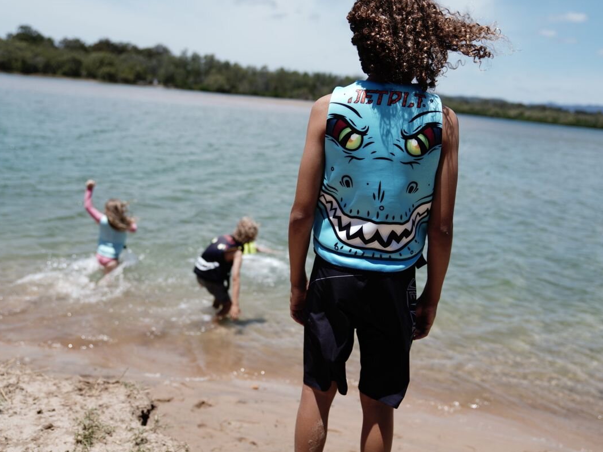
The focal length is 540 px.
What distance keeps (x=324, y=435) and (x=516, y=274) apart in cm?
793

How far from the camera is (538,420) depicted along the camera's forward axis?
192 inches

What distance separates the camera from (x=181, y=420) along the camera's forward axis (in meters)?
3.75

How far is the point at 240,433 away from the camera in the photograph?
12.0ft

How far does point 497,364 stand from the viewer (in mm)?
5936

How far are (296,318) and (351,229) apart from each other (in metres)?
0.54

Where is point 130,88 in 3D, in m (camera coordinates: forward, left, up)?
(79.80, 24.98, 20.11)

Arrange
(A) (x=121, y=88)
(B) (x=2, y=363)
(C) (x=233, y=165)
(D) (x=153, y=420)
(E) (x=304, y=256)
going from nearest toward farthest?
(E) (x=304, y=256) → (D) (x=153, y=420) → (B) (x=2, y=363) → (C) (x=233, y=165) → (A) (x=121, y=88)

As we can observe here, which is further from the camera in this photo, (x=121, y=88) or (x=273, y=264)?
(x=121, y=88)

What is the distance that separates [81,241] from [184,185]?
5.51 m

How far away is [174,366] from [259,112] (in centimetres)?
4719

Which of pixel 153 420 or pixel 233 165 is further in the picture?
pixel 233 165

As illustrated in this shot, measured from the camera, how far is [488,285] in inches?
340

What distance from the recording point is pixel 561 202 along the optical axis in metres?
17.3

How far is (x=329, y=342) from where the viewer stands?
2.23 metres

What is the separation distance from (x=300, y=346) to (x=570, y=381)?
288 centimetres

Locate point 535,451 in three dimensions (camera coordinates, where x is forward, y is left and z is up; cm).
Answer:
(404, -175, -168)

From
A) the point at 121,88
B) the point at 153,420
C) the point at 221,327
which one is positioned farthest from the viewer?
the point at 121,88

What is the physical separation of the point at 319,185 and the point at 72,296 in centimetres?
550

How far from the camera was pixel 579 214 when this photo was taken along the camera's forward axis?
15.6 metres

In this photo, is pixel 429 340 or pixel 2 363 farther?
pixel 429 340

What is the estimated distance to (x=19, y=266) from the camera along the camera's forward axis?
7.58 m

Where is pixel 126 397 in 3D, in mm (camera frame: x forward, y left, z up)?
(3517, 1127, -1107)
